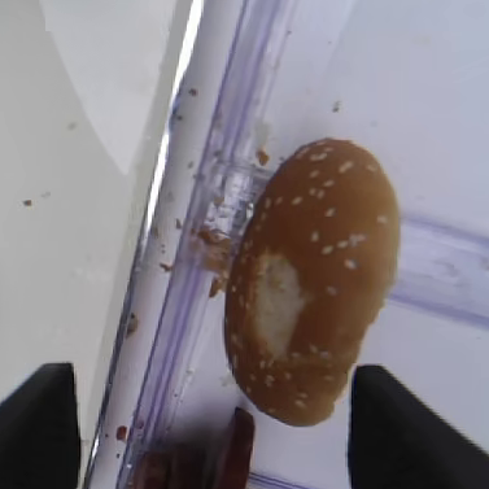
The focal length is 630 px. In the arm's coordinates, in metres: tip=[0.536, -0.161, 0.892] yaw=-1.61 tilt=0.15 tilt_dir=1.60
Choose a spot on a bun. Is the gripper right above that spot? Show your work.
Bun: pixel (313, 271)
Spot straight below the gripper: (247, 269)
Gap right in the picture ≈ 0.018 m
Gap up in the picture ≈ 0.009 m
Picture right, in the arm's axes = (cos(yaw), sin(yaw)) = (cos(-1.61), sin(-1.61)) = (-0.039, -0.999)
Picture up, in the arm's axes = (-sin(yaw), cos(yaw)) = (0.999, -0.039)
Move = gap right · picture right + gap up · picture up = 0.018 · (-0.039, -0.999) + 0.009 · (0.999, -0.039) = (0.008, -0.018) m
Target = tip + move = (0.536, -0.161) + (0.008, -0.018) = (0.544, -0.179) m
Distance to move = √(0.008² + (-0.018)²) = 0.01970 m
Lined up (within 0.02 m)? 0.01970 < 0.02, so yes
